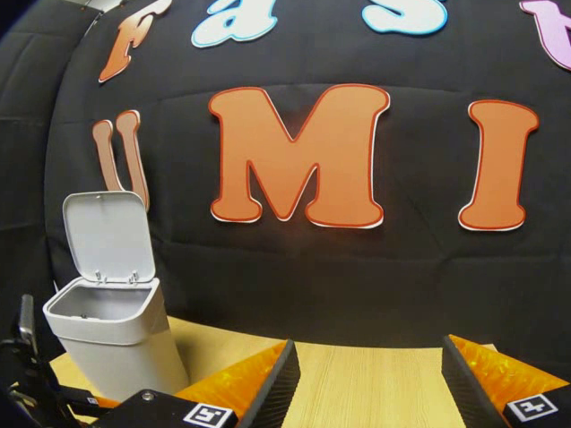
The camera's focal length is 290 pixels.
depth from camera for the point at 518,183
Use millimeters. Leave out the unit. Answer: 377
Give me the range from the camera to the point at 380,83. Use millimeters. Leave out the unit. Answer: 429
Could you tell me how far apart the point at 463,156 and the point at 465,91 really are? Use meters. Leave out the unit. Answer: 0.135
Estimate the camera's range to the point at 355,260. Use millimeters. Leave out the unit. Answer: 504
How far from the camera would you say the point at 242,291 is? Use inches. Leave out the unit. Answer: 23.4
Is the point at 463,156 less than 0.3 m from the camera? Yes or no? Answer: No.
